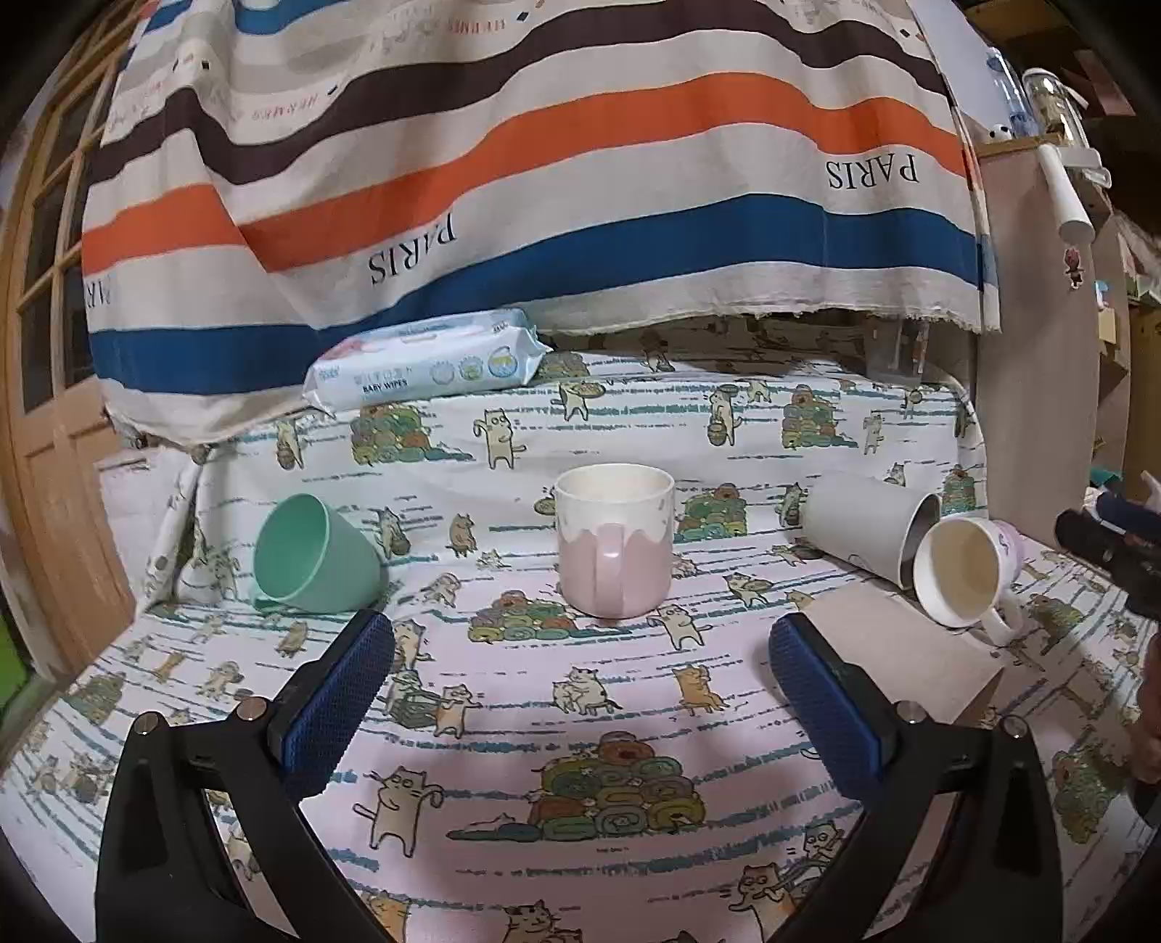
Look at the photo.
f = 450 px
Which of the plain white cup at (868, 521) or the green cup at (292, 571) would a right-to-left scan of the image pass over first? the plain white cup
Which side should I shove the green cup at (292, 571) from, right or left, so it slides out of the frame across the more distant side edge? left
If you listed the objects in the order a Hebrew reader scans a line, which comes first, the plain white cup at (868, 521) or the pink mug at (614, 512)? the plain white cup
